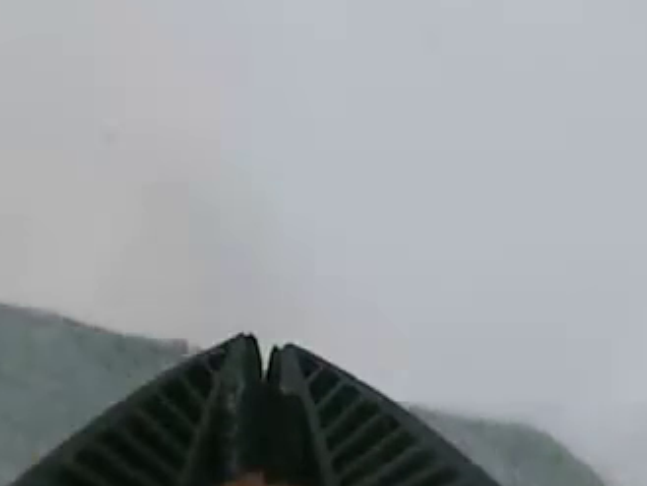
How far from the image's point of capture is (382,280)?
1.861ft

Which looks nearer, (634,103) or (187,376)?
(187,376)

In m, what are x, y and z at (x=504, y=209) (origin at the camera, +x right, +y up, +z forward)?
(0.108, 0.020, 0.535)

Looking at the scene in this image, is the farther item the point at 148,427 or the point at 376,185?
the point at 376,185

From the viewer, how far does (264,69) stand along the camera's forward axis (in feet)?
1.505

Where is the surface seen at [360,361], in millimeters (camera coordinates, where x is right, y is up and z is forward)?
(25, -80, 614)

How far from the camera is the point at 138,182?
19.61 inches

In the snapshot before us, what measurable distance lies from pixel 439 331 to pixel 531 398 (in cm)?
10.5

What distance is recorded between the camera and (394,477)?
0.101 metres

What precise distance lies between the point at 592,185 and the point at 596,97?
6.3 centimetres

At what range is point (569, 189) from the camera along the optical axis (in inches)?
20.86

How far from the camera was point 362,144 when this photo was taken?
496mm

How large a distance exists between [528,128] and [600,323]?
0.178 meters

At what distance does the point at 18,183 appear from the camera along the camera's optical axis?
48.9 centimetres

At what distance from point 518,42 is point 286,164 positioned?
5.60 inches

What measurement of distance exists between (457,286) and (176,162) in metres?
0.200

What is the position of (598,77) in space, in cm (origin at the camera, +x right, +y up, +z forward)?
(14.8, 8.9, 47.9)

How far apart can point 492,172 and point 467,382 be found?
185 millimetres

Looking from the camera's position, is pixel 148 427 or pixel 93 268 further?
pixel 93 268

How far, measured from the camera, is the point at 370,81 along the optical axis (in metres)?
0.469

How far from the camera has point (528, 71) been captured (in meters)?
0.472
